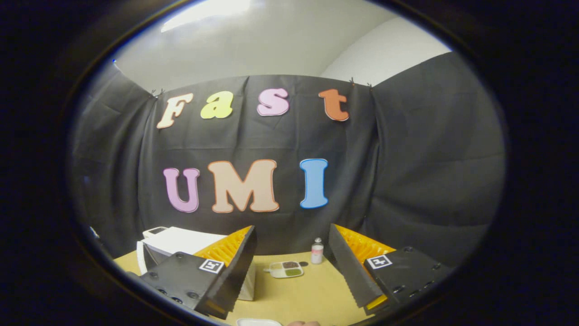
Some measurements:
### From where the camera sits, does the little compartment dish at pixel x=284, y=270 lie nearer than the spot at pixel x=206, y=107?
Yes

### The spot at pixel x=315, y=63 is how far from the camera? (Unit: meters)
Somewhere near 1.725 m.

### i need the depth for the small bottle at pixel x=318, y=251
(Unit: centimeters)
Approximately 64.0 cm.

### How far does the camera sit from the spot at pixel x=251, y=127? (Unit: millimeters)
Estimated at 807 mm.

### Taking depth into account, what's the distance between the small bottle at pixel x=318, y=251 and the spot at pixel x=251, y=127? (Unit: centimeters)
Straight line: 87.7 cm.

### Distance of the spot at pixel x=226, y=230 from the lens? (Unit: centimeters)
It's 74.8 cm away.

